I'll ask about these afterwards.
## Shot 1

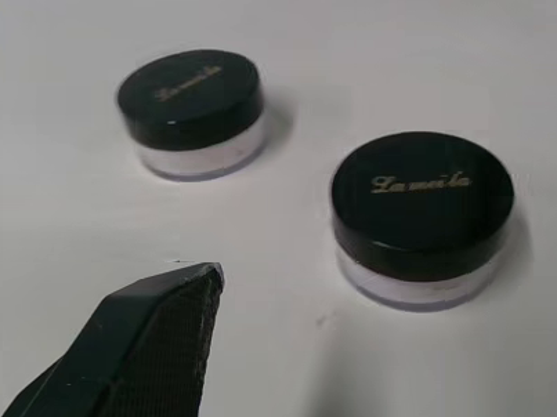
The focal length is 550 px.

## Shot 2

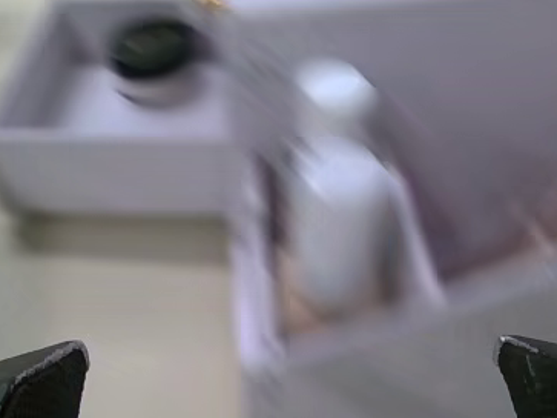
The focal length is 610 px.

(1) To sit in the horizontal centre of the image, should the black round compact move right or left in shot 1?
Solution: left
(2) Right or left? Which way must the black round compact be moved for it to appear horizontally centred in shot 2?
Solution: right
